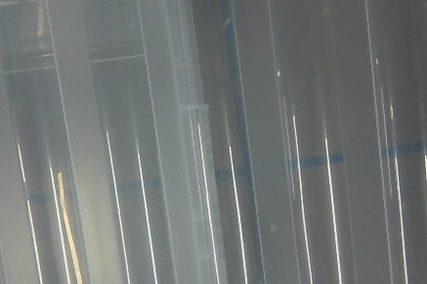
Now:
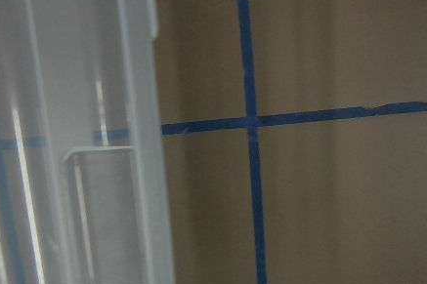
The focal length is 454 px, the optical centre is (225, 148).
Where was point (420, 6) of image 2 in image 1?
out of view
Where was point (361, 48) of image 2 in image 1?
out of view
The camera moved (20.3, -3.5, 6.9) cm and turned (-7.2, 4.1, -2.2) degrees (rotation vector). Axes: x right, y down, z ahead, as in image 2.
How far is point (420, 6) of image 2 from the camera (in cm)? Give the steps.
In image 1: out of view, so can't triangulate
Depth by eye ≈ 39.6 cm
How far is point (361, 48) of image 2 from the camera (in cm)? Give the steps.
In image 1: out of view, so can't triangulate
Depth by eye ≈ 40.4 cm
